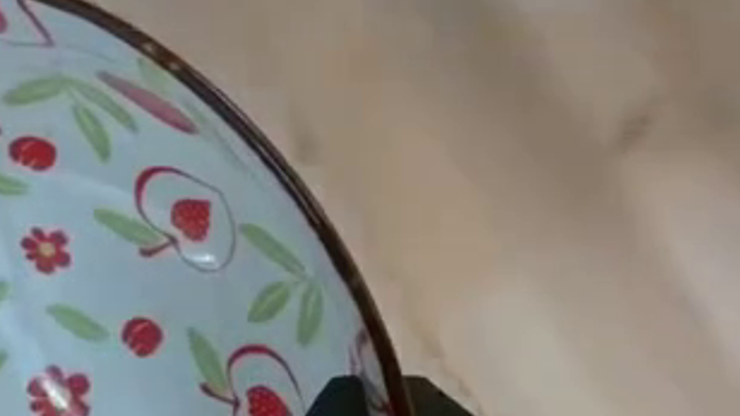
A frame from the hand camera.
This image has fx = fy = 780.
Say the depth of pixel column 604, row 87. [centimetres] Around 27.2 cm.
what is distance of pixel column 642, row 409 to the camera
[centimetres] Roughly 28.1 cm from the viewpoint.
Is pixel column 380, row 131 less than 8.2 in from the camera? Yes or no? No.
